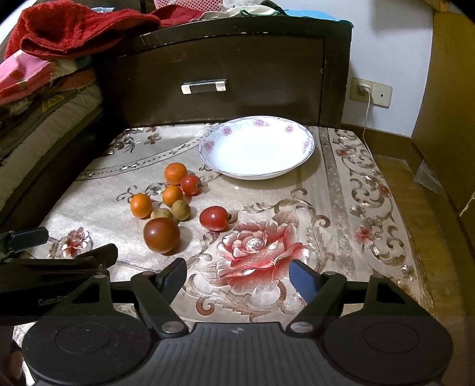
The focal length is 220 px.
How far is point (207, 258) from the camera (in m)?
0.238
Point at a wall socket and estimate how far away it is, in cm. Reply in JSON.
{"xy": [370, 92], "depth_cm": 61.9}
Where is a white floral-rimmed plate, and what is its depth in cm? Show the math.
Pixel: (308, 142)
Opposite edges: (197, 150), (315, 145)
Apparent span = sqrt((315 - 197)**2 + (150 - 145)**2) = 118 px
True span ~ 17.9 cm
Depth = focal length * true span / apparent span = 220 * 17.9 / 118 = 33.4 cm
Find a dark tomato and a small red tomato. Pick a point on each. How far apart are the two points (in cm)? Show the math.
Dark tomato: at (161, 235), depth ~ 22.7 cm
Small red tomato: at (190, 184), depth ~ 29.8 cm
Difference across the image ~ 6.5 cm
Depth difference = 29.8 - 22.7 = 7.1 cm
Distance = sqrt(difference across the image**2 + depth difference**2) = sqrt(6.5**2 + 7.1**2) = 9.6 cm
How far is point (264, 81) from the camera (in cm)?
36.1
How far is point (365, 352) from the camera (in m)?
0.039
